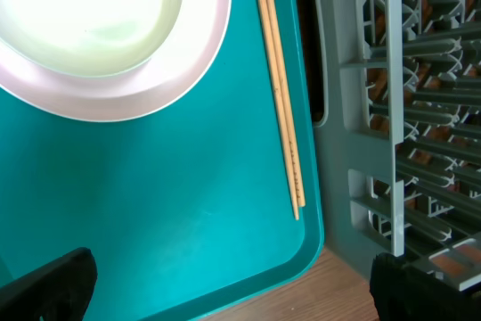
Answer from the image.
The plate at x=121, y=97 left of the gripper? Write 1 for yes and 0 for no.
1
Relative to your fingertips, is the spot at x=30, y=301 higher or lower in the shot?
lower
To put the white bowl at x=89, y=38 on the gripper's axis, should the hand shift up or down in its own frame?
up
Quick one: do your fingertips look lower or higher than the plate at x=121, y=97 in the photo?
lower
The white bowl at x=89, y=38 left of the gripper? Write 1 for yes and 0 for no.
1
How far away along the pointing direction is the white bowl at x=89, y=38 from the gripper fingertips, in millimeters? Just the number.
157
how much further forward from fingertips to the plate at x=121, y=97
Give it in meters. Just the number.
0.151
